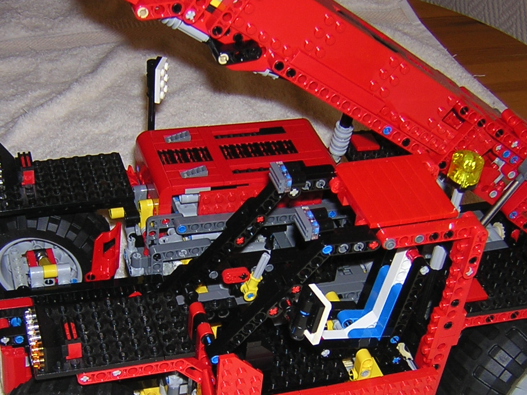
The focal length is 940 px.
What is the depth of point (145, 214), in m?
0.574
